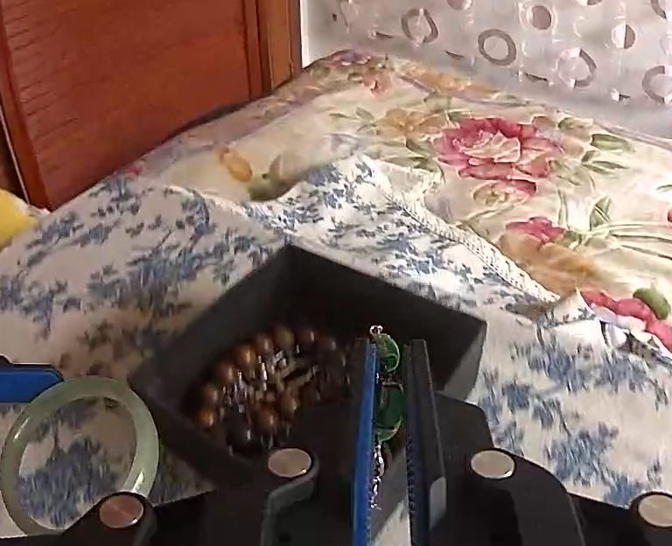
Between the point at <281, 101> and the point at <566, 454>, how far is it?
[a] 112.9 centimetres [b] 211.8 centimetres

[a]

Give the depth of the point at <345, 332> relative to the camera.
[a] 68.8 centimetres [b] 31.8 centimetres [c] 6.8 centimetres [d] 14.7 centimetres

[b]

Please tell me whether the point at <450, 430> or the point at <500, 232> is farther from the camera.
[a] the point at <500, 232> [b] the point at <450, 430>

[a]

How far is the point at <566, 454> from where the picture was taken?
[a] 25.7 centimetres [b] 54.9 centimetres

[a]

